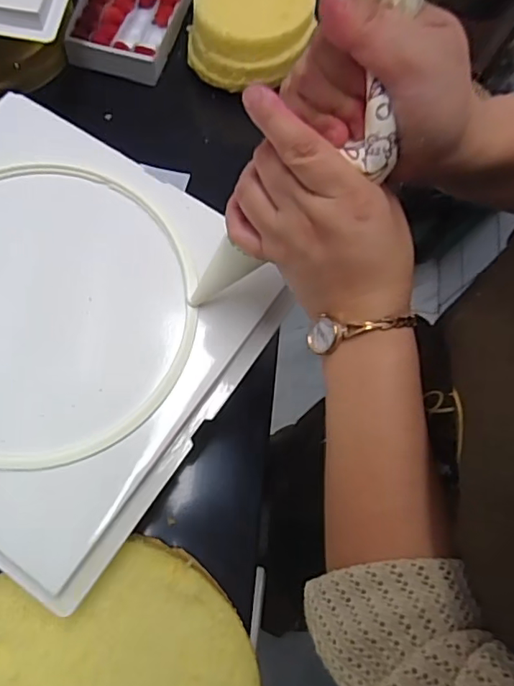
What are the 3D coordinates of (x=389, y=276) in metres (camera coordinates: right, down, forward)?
(0.063, -0.030, 0.298)

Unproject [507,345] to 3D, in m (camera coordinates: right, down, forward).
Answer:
(0.108, 0.007, 0.263)

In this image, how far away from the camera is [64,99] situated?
2.099 feet

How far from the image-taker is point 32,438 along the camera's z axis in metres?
0.334

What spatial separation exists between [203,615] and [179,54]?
26.67 inches

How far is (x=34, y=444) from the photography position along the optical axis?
0.332 m

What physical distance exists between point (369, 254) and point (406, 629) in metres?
0.186

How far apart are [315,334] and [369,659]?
17.4cm

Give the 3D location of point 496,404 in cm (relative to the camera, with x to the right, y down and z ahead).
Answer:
(10.2, 3.3, 25.7)

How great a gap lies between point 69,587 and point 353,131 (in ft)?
1.070

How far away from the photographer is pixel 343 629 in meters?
0.252

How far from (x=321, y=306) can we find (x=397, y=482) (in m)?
0.107

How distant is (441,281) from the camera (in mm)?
1572

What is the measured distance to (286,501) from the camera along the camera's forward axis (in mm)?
1064

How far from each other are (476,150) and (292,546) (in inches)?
37.39

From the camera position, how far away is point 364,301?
0.981 feet

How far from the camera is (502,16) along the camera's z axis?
60.07 inches

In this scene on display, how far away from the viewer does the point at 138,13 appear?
0.689m
